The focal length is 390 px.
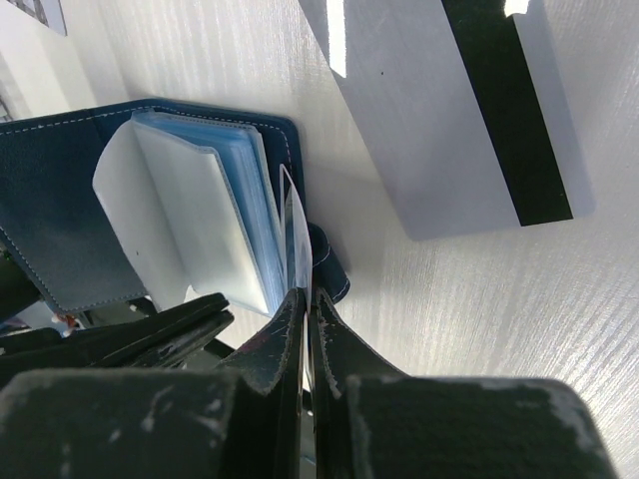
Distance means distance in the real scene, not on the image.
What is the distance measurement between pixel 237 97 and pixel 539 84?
0.097 metres

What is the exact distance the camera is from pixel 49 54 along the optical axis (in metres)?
0.191

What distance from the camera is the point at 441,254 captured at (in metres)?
0.129

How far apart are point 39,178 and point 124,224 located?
0.157 feet

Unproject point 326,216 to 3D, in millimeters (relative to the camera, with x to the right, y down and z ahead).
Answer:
(3, -10, 148)

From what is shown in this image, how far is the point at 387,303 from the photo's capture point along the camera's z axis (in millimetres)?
157

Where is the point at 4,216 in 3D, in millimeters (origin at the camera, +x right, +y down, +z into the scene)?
(-142, -12, 174)

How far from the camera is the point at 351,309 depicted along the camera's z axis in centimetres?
17.2

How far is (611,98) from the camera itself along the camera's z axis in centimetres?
8.2

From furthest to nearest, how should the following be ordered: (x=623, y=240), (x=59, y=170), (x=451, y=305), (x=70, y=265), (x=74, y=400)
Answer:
(x=70, y=265)
(x=59, y=170)
(x=451, y=305)
(x=623, y=240)
(x=74, y=400)

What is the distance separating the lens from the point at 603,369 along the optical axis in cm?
12.0

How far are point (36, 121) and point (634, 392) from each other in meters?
0.235

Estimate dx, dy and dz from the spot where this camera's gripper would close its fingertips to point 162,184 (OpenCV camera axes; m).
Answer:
(-0.062, -0.045, 0.015)

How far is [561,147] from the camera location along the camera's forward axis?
0.092 metres

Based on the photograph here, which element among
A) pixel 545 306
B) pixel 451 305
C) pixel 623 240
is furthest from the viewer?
pixel 451 305

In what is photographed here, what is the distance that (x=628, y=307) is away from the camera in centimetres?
10.5

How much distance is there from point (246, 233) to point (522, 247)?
9.9 centimetres

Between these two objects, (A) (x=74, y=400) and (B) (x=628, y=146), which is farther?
(B) (x=628, y=146)

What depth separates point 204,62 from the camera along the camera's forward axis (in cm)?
13.9

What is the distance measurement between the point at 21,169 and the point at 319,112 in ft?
0.435

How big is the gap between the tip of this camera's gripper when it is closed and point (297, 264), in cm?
1.3

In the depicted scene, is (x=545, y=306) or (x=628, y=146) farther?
(x=545, y=306)

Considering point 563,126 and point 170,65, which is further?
point 170,65

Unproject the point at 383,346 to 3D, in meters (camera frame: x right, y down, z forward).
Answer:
(0.029, 0.047, 0.175)

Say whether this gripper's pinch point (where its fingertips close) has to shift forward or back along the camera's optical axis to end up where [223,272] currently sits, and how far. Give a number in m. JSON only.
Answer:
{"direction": "forward", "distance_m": 0.032}

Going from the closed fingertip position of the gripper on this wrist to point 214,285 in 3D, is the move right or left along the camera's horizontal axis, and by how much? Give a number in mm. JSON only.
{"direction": "left", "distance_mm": 48}

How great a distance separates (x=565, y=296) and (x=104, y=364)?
0.140m
